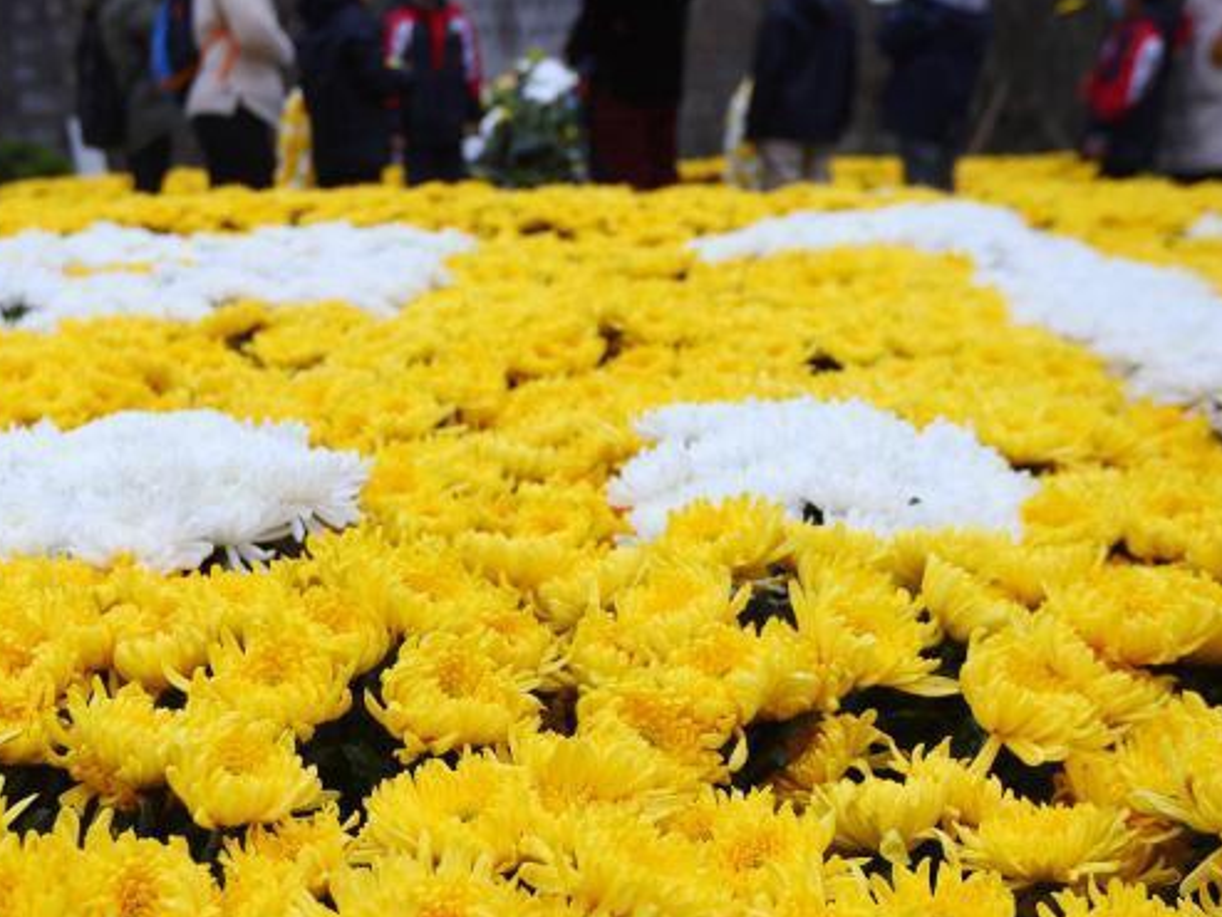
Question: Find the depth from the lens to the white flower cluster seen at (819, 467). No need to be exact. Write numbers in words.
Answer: eight feet

